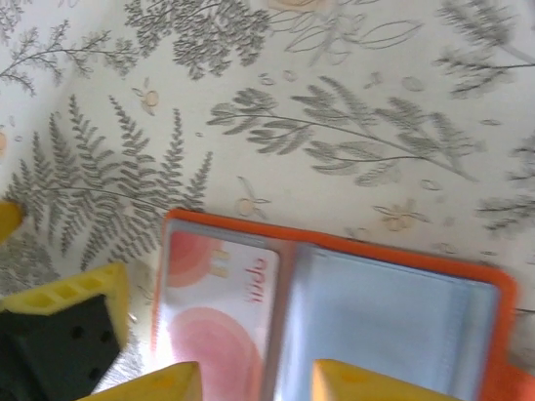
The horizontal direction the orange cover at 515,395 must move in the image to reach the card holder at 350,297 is left.
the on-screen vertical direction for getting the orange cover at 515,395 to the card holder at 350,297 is up
